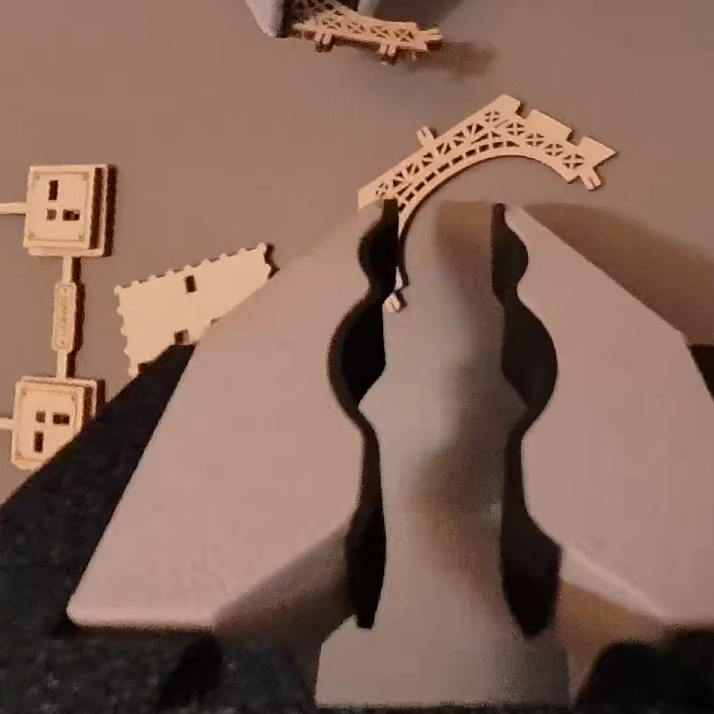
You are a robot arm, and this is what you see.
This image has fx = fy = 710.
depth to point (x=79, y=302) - 208 mm
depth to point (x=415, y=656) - 175 mm
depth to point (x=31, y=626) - 70 mm
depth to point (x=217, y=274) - 189 mm
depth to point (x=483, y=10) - 160 mm
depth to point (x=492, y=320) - 163 mm
